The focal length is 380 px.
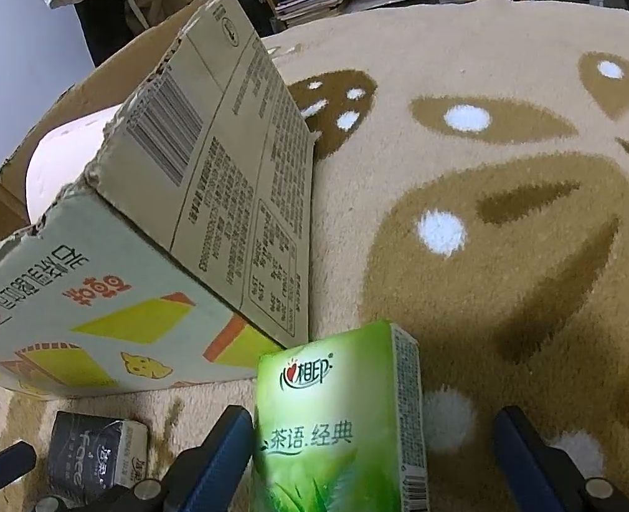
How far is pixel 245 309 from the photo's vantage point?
0.113 meters

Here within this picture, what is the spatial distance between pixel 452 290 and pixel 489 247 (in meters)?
0.024

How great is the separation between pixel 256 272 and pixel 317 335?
0.138 ft

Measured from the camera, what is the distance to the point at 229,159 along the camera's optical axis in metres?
0.122

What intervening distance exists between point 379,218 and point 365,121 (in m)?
0.083

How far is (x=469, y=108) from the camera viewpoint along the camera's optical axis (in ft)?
0.646

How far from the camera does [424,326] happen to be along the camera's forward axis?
0.438 ft

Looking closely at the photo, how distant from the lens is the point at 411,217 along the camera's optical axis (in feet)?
0.539

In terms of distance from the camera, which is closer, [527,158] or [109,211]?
[109,211]

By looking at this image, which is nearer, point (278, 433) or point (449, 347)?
point (278, 433)

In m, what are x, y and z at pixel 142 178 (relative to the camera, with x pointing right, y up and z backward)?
(-0.040, 0.019, -0.082)

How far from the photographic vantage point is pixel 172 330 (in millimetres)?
115

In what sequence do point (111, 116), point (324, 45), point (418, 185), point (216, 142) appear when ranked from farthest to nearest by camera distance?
point (324, 45)
point (418, 185)
point (216, 142)
point (111, 116)

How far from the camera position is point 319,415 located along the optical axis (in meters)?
0.099

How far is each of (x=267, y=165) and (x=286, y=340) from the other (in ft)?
0.224

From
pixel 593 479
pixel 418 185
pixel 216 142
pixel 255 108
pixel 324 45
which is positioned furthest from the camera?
pixel 324 45

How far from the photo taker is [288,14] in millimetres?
944

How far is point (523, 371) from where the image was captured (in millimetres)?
109

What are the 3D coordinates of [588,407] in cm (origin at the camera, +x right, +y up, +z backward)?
(8.7, -4.7, -9.3)

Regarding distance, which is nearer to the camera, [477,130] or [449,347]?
[449,347]

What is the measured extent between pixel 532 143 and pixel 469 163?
3.6 cm

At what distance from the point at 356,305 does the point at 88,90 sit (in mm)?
199

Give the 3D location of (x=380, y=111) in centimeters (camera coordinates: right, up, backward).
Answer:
(3.8, 9.0, -22.4)
